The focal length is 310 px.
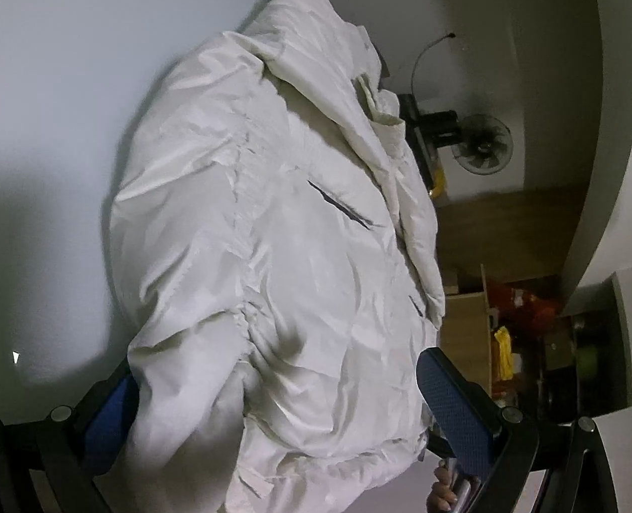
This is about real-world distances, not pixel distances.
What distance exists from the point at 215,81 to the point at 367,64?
0.428m

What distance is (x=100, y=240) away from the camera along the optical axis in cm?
10.2

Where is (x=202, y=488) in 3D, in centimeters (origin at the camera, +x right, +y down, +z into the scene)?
(-3.5, 7.6, 7.4)

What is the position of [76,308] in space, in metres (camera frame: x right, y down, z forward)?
(-0.088, 0.020, 0.089)

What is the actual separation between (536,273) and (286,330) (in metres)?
2.574

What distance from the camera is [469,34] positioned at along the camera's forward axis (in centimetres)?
141.4

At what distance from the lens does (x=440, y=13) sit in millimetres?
1350

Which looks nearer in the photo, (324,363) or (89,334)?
(89,334)

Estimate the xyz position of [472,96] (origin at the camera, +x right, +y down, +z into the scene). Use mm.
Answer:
(1150, -1141, 1801)

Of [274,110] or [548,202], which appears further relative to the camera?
[548,202]

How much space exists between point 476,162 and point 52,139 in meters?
2.327

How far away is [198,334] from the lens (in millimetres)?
94

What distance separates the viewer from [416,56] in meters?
1.650

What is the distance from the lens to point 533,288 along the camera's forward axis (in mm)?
1924

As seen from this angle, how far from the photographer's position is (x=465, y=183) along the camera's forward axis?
2.523 metres

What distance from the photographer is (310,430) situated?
152 mm

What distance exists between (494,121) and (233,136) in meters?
2.177

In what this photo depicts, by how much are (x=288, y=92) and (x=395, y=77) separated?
6.729 ft

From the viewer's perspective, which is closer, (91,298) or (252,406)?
(91,298)

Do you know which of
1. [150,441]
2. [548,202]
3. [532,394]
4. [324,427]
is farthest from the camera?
[548,202]

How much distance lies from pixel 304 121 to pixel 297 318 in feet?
0.453

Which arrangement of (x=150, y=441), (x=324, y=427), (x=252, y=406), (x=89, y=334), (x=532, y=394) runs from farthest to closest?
(x=532, y=394)
(x=324, y=427)
(x=252, y=406)
(x=89, y=334)
(x=150, y=441)

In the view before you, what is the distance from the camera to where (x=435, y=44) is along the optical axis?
1.547m
